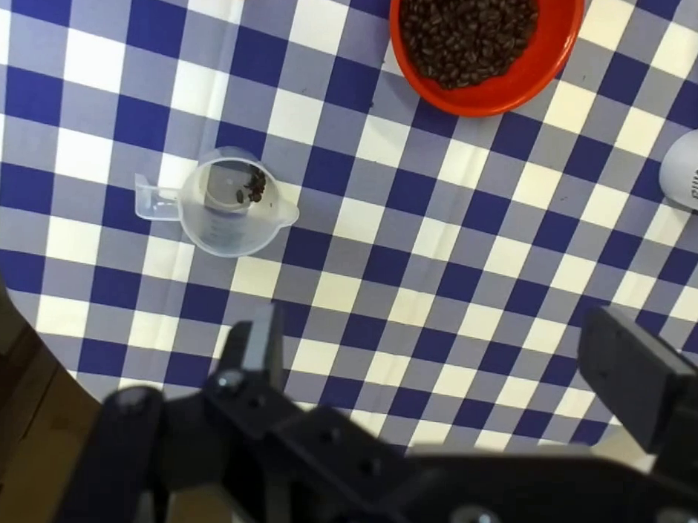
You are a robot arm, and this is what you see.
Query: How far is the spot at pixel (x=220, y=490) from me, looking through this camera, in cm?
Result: approximately 11.5cm
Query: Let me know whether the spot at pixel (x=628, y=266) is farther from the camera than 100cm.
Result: no
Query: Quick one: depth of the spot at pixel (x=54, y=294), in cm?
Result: approximately 51.1cm
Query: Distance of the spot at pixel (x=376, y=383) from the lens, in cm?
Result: approximately 63.0cm
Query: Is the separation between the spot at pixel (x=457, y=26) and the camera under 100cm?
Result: yes
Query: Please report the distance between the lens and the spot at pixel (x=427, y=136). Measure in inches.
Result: approximately 20.7in
